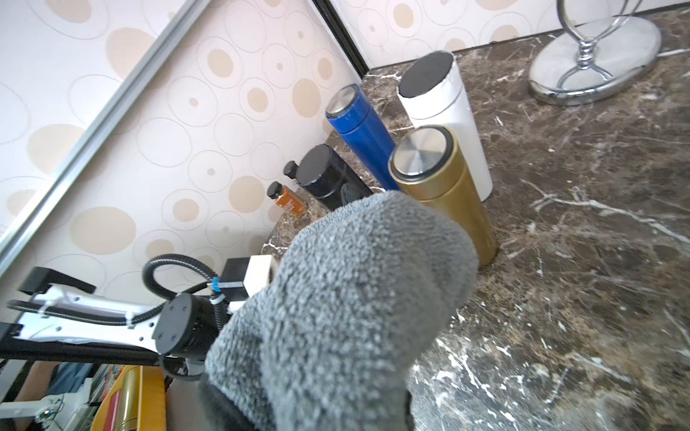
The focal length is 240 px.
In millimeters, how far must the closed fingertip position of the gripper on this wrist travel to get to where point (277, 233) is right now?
632

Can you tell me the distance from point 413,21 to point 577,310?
0.664 metres

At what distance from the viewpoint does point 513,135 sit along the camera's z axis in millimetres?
406

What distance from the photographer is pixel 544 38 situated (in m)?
0.452

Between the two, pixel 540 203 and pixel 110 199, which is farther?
pixel 110 199

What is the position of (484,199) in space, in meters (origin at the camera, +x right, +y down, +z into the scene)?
(0.223, -0.022, 0.381)

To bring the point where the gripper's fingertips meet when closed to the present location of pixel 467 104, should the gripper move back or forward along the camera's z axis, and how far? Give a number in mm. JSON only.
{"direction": "forward", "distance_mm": 177}

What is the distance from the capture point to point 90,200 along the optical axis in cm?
50.6

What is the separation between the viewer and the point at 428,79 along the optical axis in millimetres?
251

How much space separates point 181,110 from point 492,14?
28.40 inches

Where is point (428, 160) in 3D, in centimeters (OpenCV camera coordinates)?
(7.3, -4.3, 20.7)

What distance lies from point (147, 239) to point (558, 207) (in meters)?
0.815

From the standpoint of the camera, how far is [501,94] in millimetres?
455

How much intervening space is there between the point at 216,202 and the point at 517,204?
0.682m

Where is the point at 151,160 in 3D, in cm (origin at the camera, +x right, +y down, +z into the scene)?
(-44.4, -11.4, 55.5)

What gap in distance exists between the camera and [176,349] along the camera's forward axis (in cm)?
24.1

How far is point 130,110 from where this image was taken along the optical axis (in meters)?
0.512

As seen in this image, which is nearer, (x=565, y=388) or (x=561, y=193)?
(x=565, y=388)

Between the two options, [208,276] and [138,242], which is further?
[138,242]

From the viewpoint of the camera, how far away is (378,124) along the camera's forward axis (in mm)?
367

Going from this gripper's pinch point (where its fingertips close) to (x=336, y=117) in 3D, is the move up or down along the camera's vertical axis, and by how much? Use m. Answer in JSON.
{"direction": "up", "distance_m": 0.176}

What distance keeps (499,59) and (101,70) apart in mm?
799

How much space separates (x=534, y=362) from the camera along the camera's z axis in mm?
274

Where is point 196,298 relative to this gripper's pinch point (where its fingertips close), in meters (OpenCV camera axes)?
(-0.161, 0.035, 0.168)

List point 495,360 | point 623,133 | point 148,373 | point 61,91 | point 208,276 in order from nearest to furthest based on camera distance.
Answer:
1. point 208,276
2. point 495,360
3. point 623,133
4. point 61,91
5. point 148,373

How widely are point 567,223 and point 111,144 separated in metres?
0.816

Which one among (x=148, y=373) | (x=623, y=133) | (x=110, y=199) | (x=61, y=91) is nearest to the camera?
(x=623, y=133)
